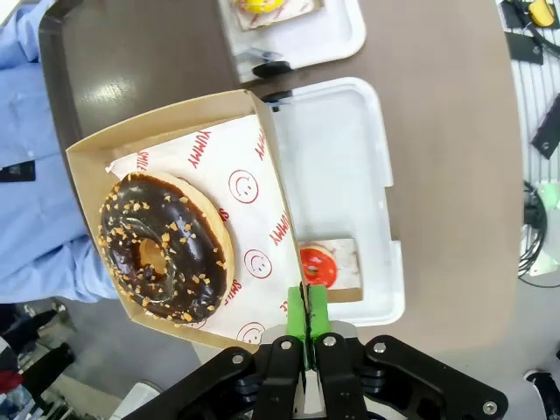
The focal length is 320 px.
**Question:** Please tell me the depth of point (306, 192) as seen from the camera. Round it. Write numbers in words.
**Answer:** Fifty-four centimetres.

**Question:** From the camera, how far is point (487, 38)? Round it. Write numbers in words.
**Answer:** Thirty-seven centimetres.

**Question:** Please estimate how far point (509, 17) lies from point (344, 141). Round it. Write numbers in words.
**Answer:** Forty-eight centimetres.

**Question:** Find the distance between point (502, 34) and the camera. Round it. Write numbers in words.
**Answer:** Thirty-six centimetres.

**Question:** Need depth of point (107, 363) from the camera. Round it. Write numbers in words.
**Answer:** Two hundred seventy-one centimetres.

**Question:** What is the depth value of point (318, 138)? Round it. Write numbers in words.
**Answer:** Fifty-one centimetres.

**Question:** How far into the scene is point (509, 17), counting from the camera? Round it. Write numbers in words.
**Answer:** Forty-three centimetres.

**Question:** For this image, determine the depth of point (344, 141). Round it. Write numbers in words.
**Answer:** Fifty centimetres.

